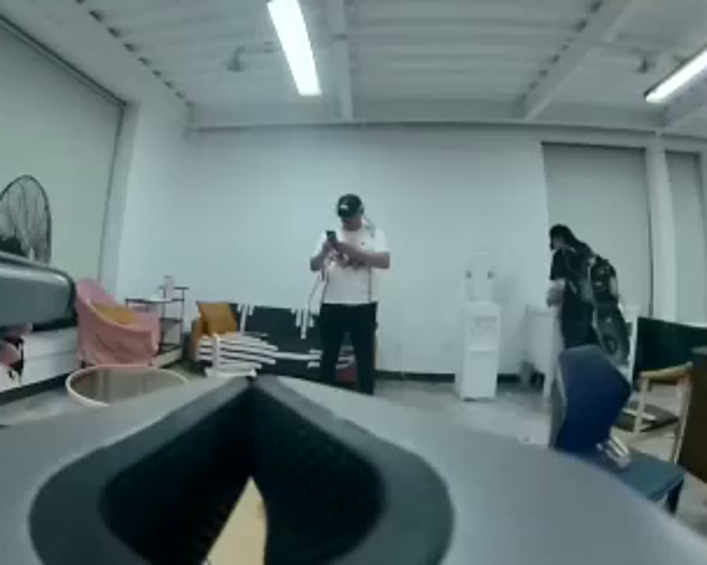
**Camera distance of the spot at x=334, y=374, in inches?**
106.6 in

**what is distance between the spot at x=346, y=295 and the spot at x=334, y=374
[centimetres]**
64.5 cm

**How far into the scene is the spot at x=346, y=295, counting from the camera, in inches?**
98.0 in

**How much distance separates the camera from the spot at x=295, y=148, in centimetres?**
360.1 cm

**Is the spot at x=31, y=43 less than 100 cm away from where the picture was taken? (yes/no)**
no

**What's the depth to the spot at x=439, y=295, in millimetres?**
3685 mm

